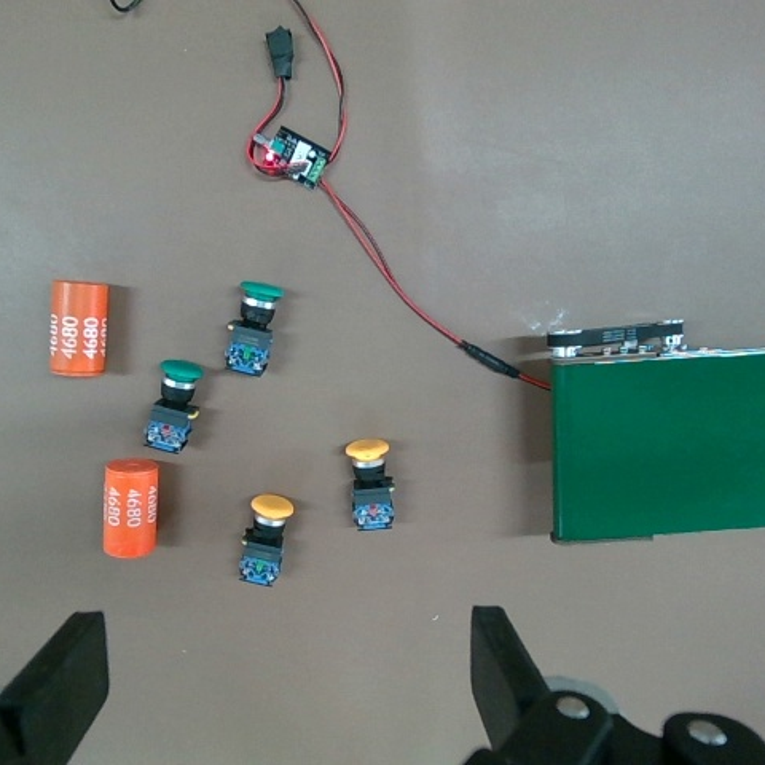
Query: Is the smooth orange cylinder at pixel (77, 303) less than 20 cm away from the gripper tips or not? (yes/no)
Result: No
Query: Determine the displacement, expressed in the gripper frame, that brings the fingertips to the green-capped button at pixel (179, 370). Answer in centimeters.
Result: left: 12.3, up: 4.6 and forward: 37.8
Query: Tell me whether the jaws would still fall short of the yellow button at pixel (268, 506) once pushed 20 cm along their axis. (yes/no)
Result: Yes
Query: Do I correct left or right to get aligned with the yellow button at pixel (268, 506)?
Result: left
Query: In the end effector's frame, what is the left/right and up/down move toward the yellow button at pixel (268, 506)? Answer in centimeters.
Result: left: 4.8 and down: 7.8
